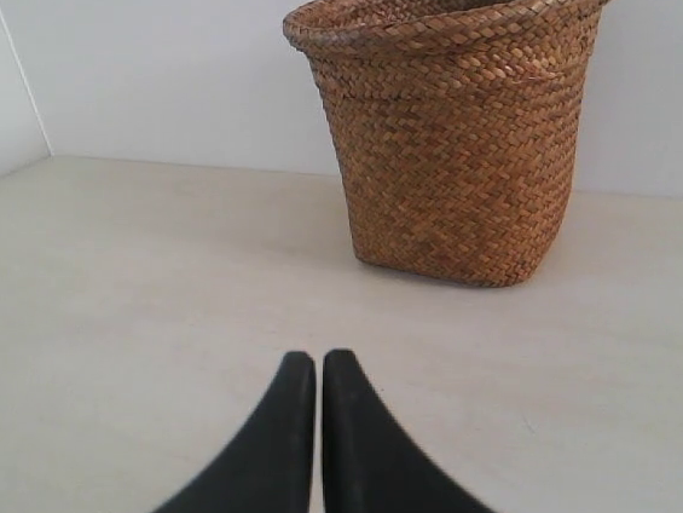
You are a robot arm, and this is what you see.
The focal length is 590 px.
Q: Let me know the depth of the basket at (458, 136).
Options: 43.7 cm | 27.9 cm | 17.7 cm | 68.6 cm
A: 43.7 cm
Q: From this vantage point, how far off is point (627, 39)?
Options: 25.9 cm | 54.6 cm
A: 54.6 cm
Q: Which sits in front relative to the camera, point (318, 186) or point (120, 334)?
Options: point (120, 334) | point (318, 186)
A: point (120, 334)
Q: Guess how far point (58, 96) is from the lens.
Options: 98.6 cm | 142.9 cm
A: 98.6 cm
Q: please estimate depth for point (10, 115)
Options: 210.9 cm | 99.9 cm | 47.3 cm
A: 99.9 cm
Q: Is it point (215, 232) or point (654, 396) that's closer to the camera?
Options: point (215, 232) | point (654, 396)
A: point (654, 396)
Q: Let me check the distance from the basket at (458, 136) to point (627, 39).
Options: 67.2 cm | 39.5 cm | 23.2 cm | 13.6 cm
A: 23.2 cm
